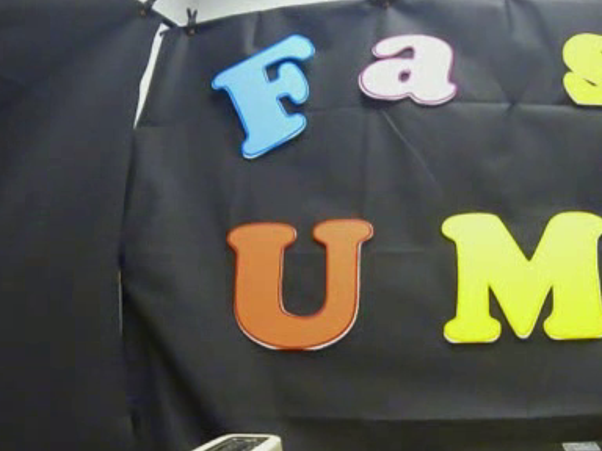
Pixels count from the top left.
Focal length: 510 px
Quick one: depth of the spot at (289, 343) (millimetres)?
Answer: approximately 946 millimetres
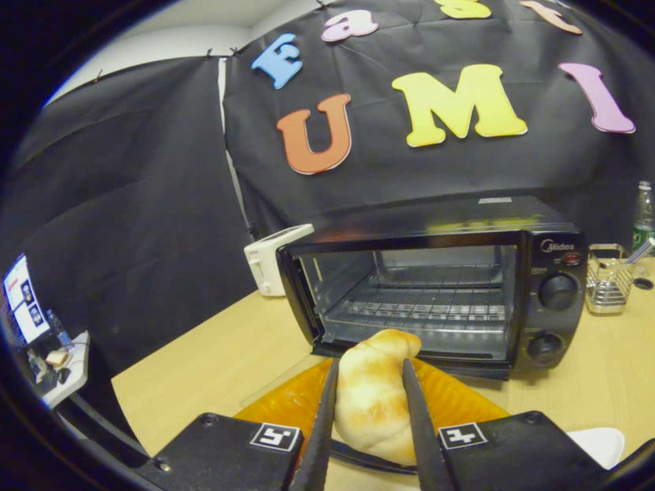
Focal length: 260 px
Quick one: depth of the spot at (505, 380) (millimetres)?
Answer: approximately 182 millimetres
